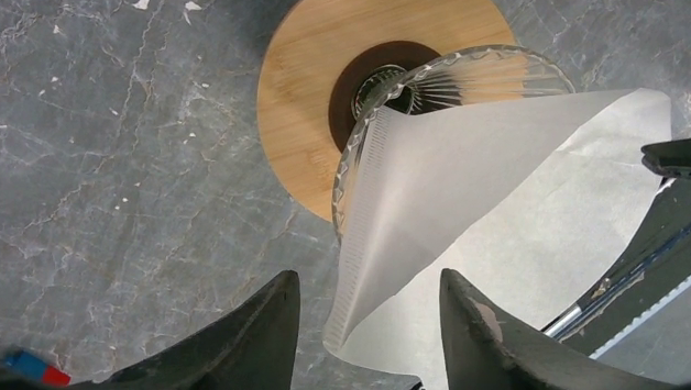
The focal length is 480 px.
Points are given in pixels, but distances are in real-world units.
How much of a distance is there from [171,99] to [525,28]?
0.729ft

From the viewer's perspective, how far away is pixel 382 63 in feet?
0.657

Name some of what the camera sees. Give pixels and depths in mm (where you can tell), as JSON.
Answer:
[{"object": "dripper", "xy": [307, 96], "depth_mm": 201}, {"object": "coffee filter", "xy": [473, 207]}]

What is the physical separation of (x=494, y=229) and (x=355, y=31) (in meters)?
0.098

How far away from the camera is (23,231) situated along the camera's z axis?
302 mm

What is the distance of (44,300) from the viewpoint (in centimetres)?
32.5

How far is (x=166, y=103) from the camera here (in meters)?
0.285

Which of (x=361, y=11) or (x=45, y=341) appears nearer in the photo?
(x=361, y=11)

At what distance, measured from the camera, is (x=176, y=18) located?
267 mm

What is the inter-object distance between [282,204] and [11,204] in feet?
0.525

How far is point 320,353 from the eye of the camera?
38.8 cm

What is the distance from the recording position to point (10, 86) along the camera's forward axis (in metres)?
0.268

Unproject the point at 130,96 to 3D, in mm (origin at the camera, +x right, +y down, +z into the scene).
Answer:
(-122, -56, 280)

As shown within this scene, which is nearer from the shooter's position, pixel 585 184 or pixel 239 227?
pixel 585 184

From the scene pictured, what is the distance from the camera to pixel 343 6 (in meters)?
0.188

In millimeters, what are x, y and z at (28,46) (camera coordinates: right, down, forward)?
(-165, -77, 261)

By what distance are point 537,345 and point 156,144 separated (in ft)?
0.866

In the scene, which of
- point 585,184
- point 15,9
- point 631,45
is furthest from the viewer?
point 631,45
